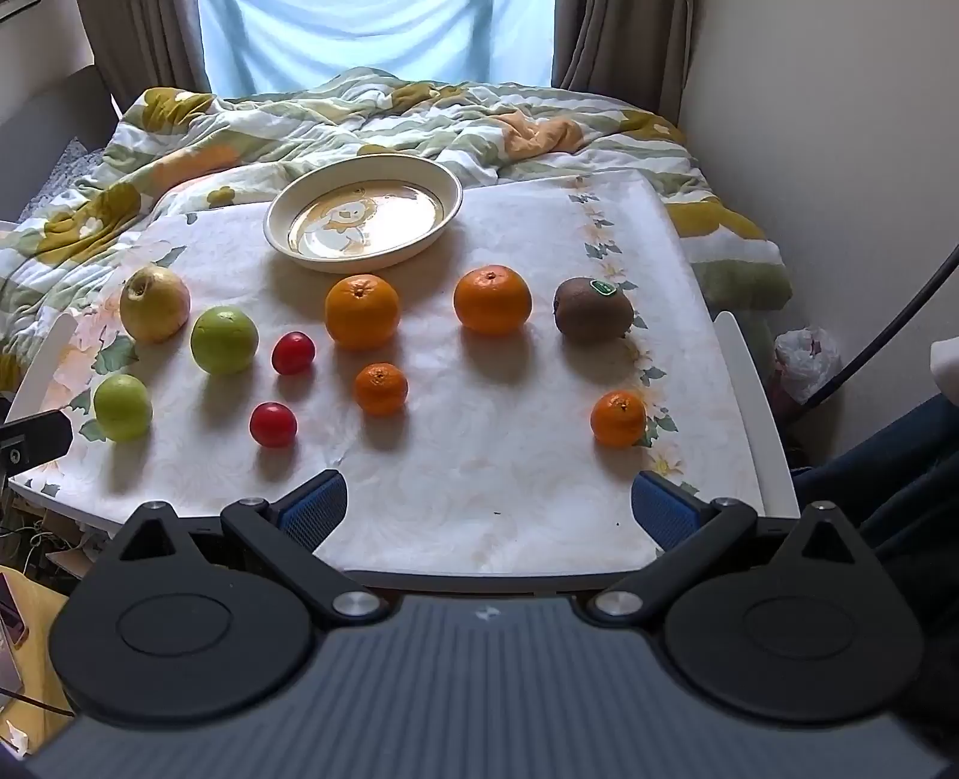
* **the kiwi width estimate:** 0.06 m.
* **lens-to-kiwi distance:** 0.31 m.
